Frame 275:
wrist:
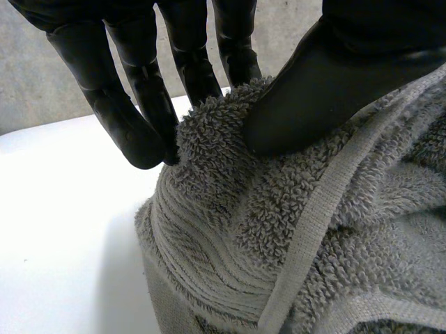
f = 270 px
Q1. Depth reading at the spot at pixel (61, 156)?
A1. 40.0 cm.

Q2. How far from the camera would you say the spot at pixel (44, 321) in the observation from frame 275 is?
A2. 16.3 cm.

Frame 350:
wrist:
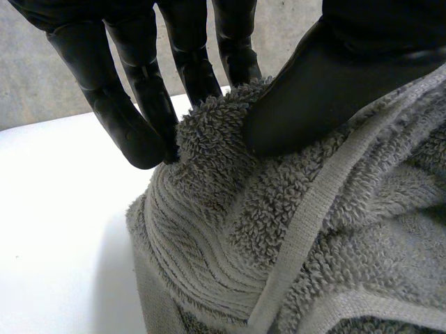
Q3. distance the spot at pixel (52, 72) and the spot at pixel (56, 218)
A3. 42.0 cm.

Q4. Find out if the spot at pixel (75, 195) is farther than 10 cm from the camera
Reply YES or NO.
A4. YES.

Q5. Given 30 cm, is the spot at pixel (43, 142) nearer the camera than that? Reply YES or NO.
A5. NO.

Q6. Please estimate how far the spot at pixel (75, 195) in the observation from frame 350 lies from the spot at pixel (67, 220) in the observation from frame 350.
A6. 4.3 cm.

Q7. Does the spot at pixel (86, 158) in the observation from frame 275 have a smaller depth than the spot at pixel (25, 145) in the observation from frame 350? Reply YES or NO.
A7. YES.

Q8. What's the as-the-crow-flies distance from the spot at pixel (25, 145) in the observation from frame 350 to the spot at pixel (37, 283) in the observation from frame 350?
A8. 36.1 cm.

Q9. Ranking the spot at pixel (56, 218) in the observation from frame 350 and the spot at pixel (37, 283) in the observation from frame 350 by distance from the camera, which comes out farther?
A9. The spot at pixel (56, 218) in the observation from frame 350.

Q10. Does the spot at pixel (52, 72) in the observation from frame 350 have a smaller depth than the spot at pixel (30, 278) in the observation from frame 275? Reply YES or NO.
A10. NO.

